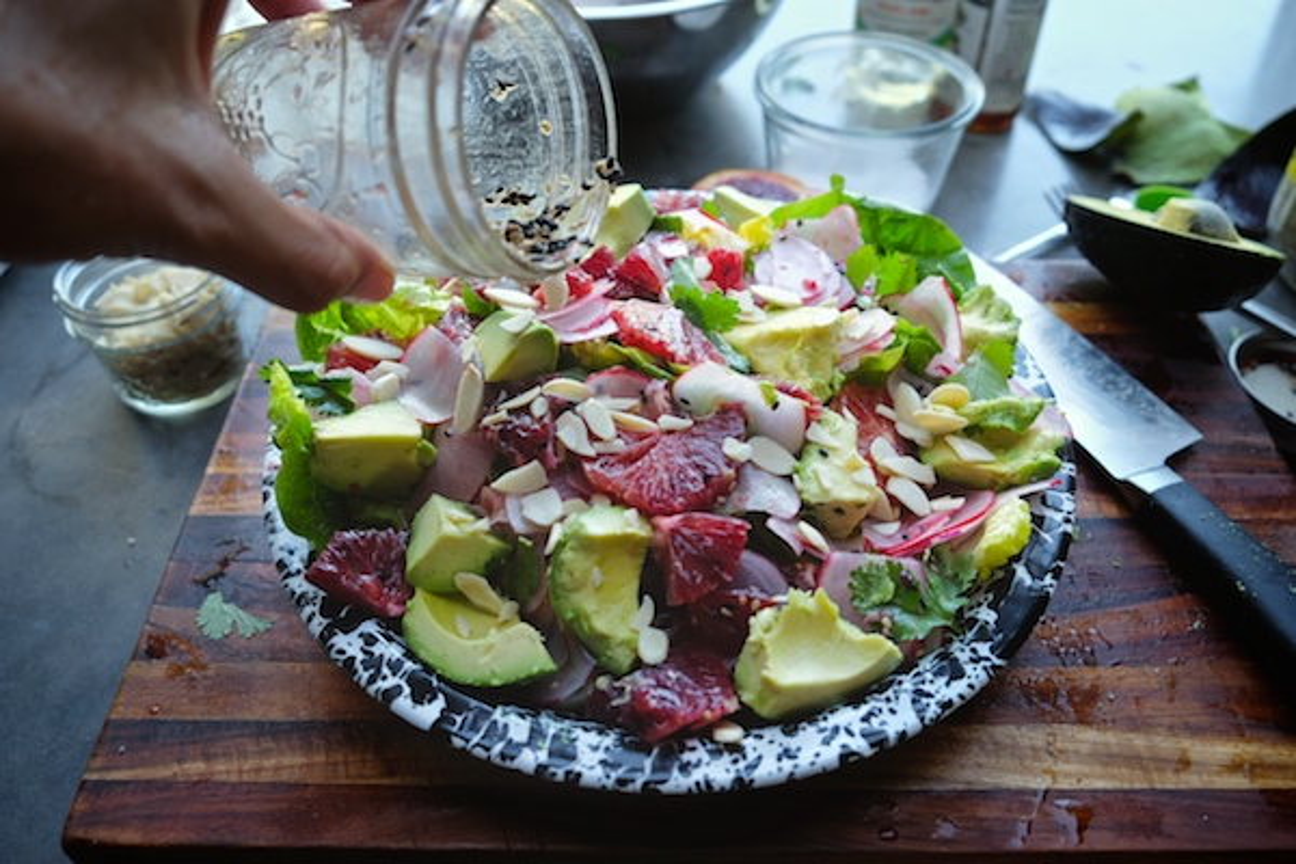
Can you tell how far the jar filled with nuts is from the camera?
about 0.661 m
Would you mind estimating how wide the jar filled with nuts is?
about 0.064 m
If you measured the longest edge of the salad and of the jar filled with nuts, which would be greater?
the salad
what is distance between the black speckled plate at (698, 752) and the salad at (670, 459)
about 0.096 m
